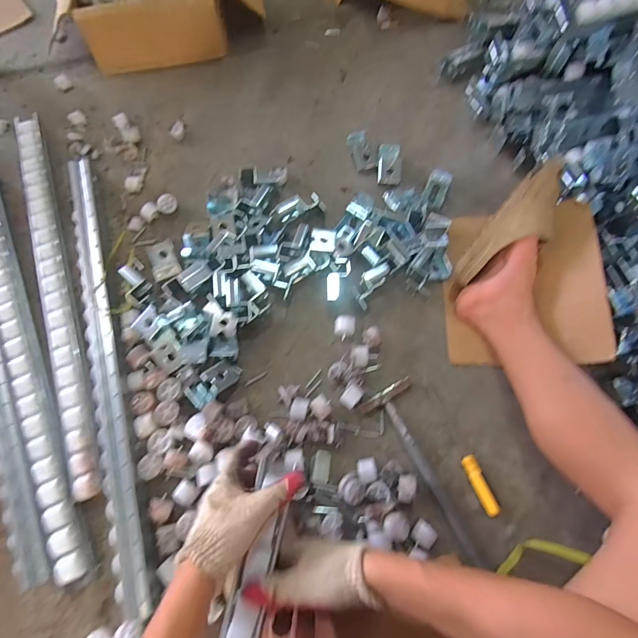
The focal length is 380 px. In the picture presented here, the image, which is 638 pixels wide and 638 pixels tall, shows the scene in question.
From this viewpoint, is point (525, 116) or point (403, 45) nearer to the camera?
point (525, 116)

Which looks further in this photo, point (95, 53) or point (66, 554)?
point (95, 53)

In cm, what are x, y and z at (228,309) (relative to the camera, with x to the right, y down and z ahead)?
(-16.4, -1.8, 68.1)

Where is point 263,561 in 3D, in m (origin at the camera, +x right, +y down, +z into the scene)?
(-0.061, 0.268, 0.416)

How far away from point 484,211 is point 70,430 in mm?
843

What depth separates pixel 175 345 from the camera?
67.4 centimetres

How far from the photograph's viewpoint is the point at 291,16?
1027 millimetres

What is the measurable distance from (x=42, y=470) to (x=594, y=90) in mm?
1274

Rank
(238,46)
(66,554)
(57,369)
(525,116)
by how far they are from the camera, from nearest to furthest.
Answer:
(66,554) < (57,369) < (525,116) < (238,46)

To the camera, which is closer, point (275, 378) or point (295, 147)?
point (275, 378)

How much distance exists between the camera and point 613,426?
505 millimetres

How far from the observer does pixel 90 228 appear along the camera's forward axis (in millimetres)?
720

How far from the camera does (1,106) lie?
866 millimetres

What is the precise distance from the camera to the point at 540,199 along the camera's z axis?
62.2cm

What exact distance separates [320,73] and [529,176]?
1.943 ft

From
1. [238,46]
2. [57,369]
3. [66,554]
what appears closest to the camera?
[66,554]

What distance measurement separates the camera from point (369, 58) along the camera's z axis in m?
0.954

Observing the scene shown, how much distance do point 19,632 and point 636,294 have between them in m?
1.046

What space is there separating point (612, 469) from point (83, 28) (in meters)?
1.277

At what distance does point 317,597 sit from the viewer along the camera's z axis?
0.379 m

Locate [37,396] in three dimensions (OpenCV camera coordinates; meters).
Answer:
(-0.463, 0.128, 0.618)

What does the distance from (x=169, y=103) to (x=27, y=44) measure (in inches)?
16.67

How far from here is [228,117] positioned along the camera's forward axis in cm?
87.0
